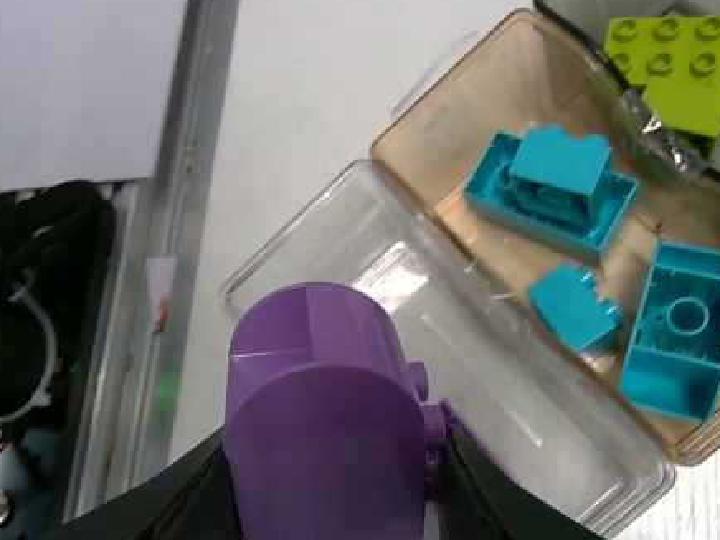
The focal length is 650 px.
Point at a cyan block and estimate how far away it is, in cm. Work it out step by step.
Position in the image: (686, 329)
Edge pixels: (662, 413), (707, 249)
Span in pixels = sqrt((707 - 662)**2 + (413 - 249)**2) = 170 px
Real span ~ 6.3 cm
Distance from the camera = focal length * real span / span in pixels = 650 * 6.3 / 170 = 24.1 cm
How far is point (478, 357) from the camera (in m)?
0.282
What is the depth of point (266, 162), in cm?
34.2
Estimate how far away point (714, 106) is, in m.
0.238
